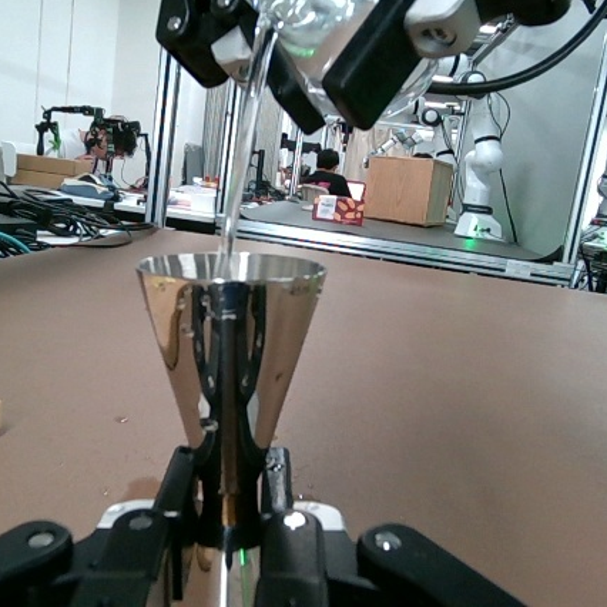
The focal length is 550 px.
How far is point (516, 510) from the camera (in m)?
0.299
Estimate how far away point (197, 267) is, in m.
0.138
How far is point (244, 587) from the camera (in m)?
0.129
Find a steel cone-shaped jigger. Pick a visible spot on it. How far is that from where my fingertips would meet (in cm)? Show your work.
Where the fingertips would meet: at (231, 479), depth ≈ 16.4 cm
Steel cone-shaped jigger: at (230, 332), depth ≈ 11.2 cm
Ahead = object depth − fingertip depth = 11.2 − 16.4 = -5.2 cm
Right of the fingertips ≈ 0.3 cm
Down from the fingertips ≈ -5.0 cm
Total distance = √(ahead² + right² + down²) = √((-5.2)² + 0.3² + (-5.0)²) = 7.2 cm
